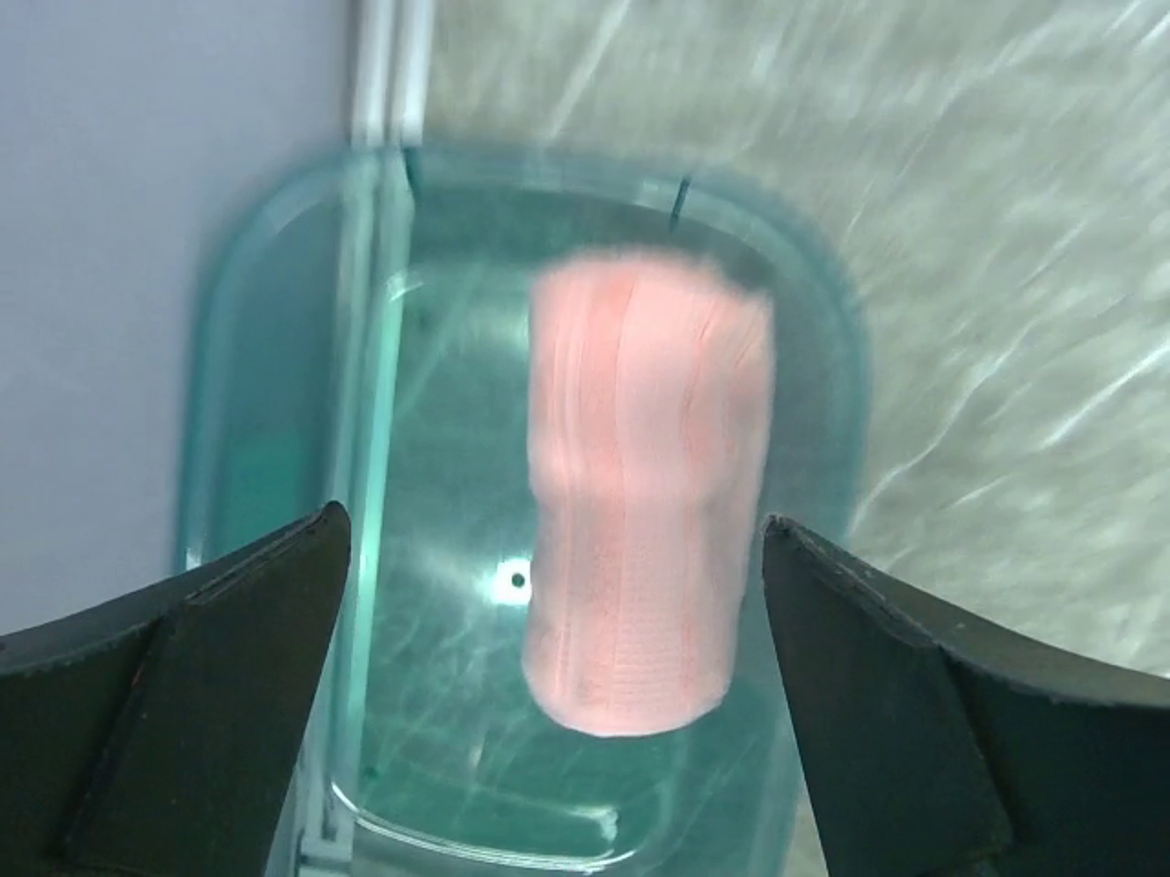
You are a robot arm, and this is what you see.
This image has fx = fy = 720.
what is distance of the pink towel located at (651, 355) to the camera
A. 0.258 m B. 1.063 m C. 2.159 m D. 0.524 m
A. 0.258 m
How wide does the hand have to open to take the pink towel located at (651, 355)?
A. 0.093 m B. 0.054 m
A. 0.093 m
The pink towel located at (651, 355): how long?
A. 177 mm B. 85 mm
A. 177 mm
